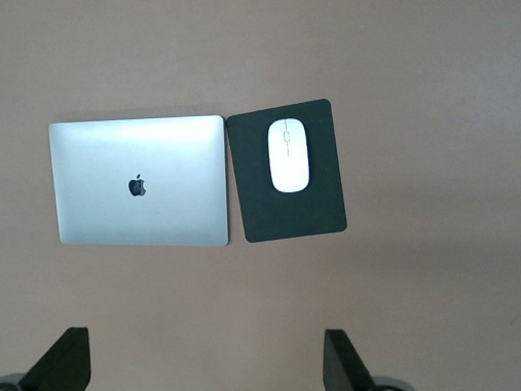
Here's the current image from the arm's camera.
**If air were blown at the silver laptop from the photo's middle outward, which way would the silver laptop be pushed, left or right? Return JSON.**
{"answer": "left"}

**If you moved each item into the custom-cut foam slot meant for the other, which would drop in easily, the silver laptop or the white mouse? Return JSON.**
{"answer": "the white mouse"}

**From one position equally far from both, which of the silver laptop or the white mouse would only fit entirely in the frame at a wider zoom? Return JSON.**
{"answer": "the silver laptop"}

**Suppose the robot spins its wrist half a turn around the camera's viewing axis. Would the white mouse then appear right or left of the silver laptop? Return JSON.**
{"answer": "left"}

